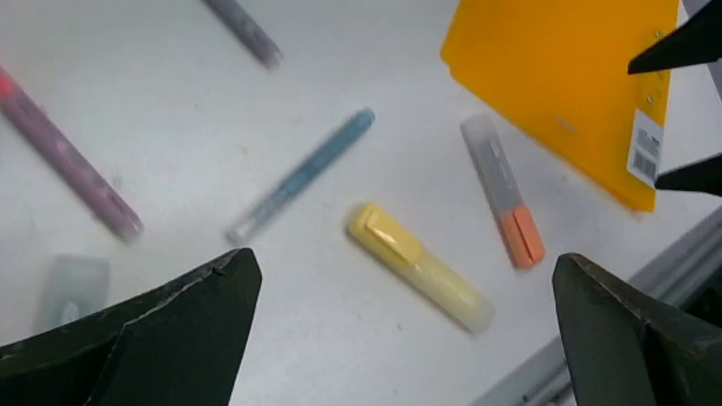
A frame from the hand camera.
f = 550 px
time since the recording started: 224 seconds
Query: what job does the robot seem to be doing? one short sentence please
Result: it looks like it's handling or tidying up stationery on a table.
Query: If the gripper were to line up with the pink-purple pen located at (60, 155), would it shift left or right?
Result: left
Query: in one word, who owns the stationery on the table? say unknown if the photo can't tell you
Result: unknown
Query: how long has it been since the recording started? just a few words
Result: 224 seconds
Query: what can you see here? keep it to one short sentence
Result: several pens and markers, a yellow-orange item with a barcode label, a blurry clear object and black gripper fingers around a white surface.
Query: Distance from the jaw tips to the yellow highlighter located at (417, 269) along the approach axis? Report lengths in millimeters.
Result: 101
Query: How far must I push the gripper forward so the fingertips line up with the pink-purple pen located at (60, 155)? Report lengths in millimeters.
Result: 89
